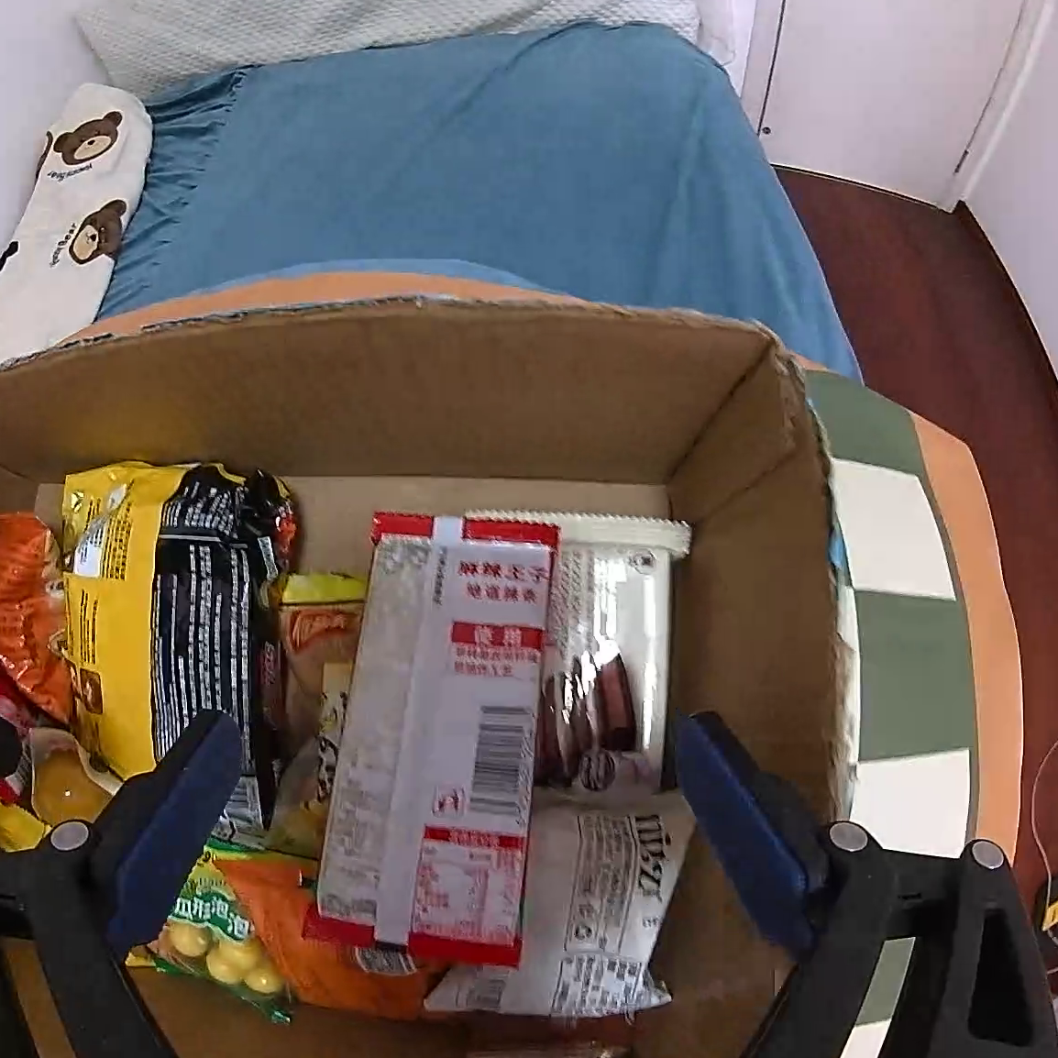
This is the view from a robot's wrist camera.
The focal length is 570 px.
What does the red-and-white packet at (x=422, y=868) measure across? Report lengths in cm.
5.2
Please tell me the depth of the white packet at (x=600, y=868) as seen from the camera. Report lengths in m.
0.137
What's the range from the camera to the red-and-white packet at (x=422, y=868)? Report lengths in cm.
13.1
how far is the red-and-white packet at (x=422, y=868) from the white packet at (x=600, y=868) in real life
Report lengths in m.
0.049
